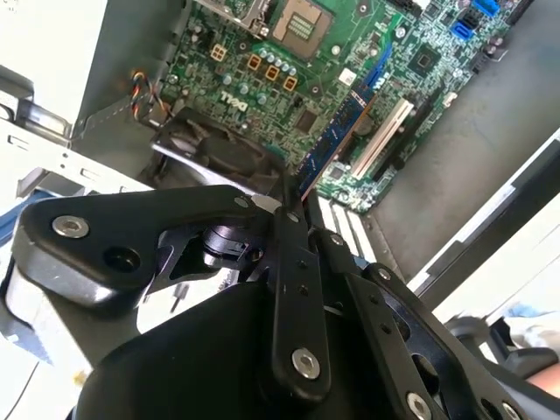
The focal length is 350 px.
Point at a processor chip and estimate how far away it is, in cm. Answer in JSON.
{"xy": [302, 26], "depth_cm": 29.5}
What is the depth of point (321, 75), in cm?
31.5
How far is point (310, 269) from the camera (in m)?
0.092
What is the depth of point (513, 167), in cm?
23.7
